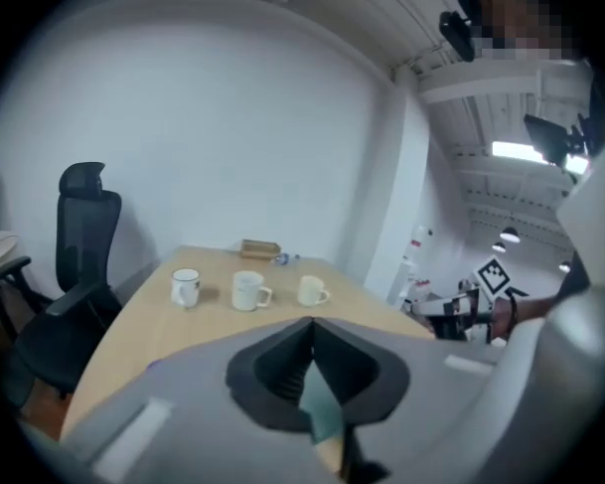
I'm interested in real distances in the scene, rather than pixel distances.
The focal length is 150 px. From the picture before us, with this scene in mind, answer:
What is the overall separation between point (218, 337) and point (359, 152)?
137.3 cm

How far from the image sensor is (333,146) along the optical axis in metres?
0.95

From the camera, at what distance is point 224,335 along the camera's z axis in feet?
0.99

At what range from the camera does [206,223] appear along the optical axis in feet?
2.47

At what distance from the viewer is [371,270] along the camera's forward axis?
1.10 meters

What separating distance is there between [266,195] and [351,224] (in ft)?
2.33

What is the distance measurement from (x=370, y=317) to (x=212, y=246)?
88.6 cm

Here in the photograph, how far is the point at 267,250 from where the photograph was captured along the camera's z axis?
86.5 cm

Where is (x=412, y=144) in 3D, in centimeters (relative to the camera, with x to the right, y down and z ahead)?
(96.9, -86.5, 100.1)

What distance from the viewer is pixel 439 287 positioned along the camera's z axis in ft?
9.03

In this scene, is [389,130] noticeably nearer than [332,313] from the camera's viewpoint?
No

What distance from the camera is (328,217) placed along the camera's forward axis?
107.9cm

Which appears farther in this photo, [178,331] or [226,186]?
[226,186]

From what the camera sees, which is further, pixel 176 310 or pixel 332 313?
pixel 332 313

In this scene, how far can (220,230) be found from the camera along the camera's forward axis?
79.6cm

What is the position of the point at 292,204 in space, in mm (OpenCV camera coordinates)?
(-64, -244, 942)

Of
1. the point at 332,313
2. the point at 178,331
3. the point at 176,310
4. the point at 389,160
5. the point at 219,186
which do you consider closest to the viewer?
the point at 178,331

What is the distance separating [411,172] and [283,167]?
1.09 meters

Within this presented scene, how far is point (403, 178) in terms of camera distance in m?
1.03

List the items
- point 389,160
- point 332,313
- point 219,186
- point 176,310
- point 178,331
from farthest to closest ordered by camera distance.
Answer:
point 389,160 → point 219,186 → point 332,313 → point 176,310 → point 178,331

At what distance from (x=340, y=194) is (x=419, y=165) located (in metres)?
0.87

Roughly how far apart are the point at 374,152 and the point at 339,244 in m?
0.87

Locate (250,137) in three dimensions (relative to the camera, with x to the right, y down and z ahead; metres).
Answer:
(-0.296, -0.600, 0.732)
